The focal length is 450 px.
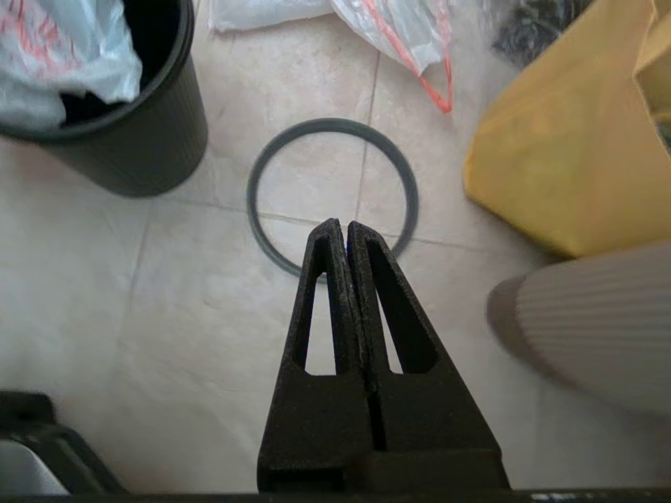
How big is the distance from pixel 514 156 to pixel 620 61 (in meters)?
0.181

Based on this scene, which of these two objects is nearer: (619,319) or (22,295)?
(619,319)

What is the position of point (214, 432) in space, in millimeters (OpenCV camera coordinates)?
(-168, 251, 607)

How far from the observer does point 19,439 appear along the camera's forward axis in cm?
35.1

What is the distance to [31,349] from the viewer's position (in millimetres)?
596

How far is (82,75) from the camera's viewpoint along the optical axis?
1.487 ft

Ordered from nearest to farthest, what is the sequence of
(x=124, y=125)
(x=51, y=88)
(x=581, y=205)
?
(x=124, y=125)
(x=51, y=88)
(x=581, y=205)

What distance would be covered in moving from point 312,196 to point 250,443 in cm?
36.7

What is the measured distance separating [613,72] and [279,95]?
0.445 m

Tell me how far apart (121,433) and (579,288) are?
604 millimetres

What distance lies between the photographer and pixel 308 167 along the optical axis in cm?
68.6

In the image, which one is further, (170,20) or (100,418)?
(100,418)

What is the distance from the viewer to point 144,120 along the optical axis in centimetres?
43.7

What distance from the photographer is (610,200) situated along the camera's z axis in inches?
18.76

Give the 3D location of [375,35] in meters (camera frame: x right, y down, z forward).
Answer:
(0.057, -0.310, 0.641)

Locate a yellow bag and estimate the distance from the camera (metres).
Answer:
(559, 154), 0.554 metres

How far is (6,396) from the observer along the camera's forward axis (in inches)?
19.72

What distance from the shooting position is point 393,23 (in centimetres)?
64.4
